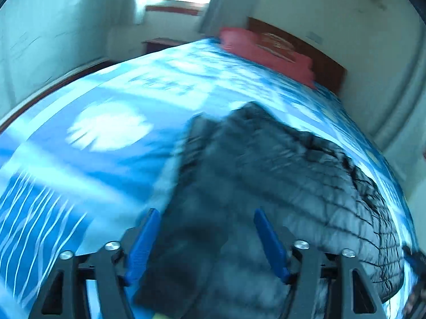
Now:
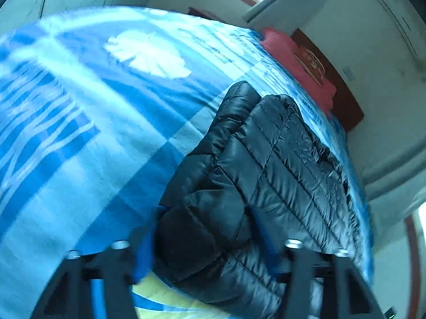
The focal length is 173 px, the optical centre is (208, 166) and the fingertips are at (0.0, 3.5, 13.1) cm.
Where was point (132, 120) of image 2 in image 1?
[112, 200]
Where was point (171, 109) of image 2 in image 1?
[140, 175]
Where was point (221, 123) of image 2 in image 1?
[182, 174]
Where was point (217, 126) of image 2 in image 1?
[180, 178]
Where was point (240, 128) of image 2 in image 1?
[196, 177]
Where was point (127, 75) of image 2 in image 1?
[96, 158]
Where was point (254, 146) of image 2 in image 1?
[212, 190]
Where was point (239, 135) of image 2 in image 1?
[195, 185]
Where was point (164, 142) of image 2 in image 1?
[143, 208]
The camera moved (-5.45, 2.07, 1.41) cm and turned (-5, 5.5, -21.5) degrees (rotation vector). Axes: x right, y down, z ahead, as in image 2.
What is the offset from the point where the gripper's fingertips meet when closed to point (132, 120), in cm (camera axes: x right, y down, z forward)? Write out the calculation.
Match in image 1: (112, 200)
Lens distortion: too large to triangulate
Depth by eye ~ 13.8 cm
Right of the camera ~ -6.6 cm
Down from the camera ~ -4.0 cm
From the fingertips = (right, down, depth) - fingertips = (-6.6, -4.0, 13.8) - (0.0, 3.5, 13.1) = (-6.6, -7.5, 0.7) cm
Would closing now pinch that exact spot? no
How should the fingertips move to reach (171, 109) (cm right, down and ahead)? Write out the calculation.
Match in image 1: (140, 175)
Lens distortion: small
Corrected for the turn = (140, 175) rotated by (5, -5.5, 21.5) degrees = (124, 130)
Shift in x = 124 - 171 = -47 px
Pixels from centre = 124 - 208 = -84 px
Depth = (focal length * move right - pixels from centre * move ahead) / shift = (173 * (-5.45) - (-84) * 1.41) / (-47) = (-942.85 - (-118.44)) / (-47) = -824.41 / (-47) = 17.5 cm
Right of the camera ~ -4.0 cm
Down from the camera ~ -6.1 cm
From the fingertips = (right, down, depth) - fingertips = (-4.0, -6.1, 17.5) - (0.0, 3.5, 13.1) = (-4.0, -9.6, 4.4) cm
Would closing now pinch that exact spot? no
